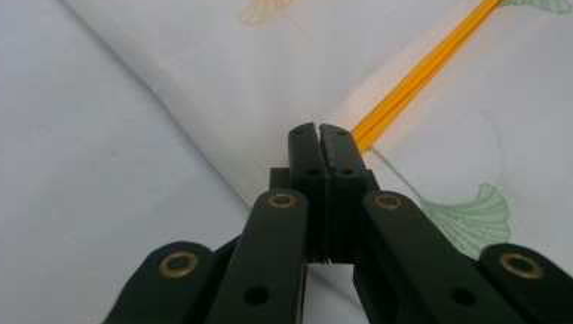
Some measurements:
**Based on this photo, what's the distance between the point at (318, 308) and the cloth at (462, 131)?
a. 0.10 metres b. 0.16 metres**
a.

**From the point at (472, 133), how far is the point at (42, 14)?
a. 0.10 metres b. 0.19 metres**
b.

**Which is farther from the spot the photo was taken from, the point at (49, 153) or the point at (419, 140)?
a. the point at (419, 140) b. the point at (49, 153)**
a.

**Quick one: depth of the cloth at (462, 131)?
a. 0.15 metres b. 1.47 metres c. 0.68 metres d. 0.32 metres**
a.

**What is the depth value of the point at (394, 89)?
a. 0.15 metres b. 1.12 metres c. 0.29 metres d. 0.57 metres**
a.

